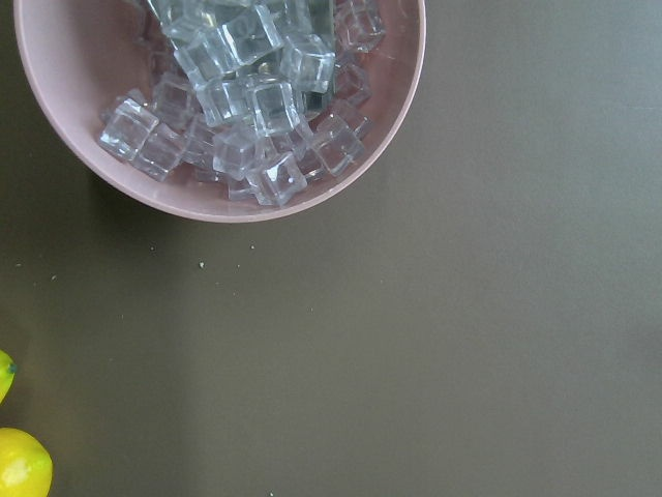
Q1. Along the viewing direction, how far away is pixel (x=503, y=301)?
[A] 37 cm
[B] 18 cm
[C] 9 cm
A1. [A] 37 cm

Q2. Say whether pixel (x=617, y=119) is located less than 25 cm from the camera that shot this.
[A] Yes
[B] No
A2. [B] No

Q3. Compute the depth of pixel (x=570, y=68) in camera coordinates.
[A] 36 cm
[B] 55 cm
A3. [A] 36 cm

